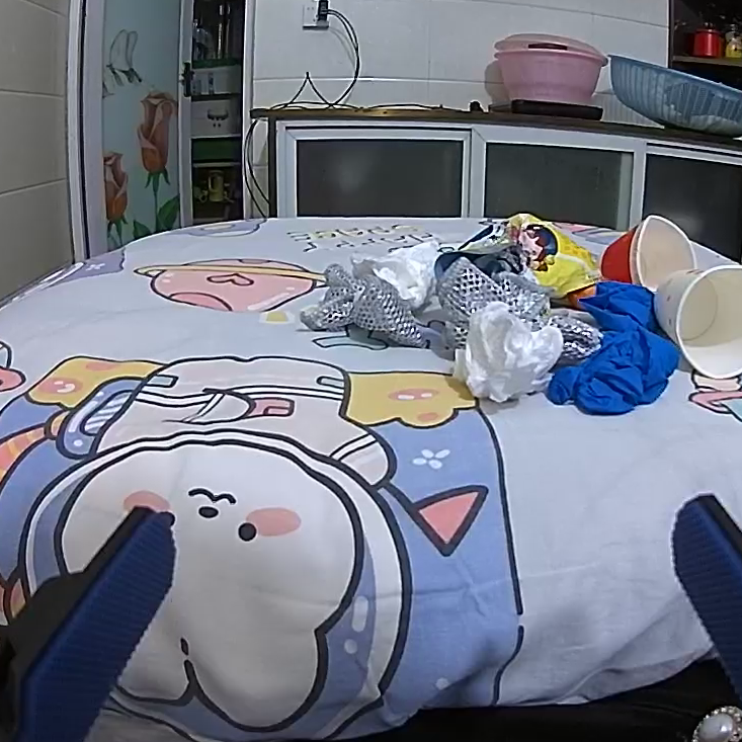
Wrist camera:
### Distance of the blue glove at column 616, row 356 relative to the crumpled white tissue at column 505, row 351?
Roughly 71 mm.

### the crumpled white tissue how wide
Roughly 50 mm.

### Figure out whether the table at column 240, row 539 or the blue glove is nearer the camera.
The table.

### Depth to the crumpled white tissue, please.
Roughly 317 mm.

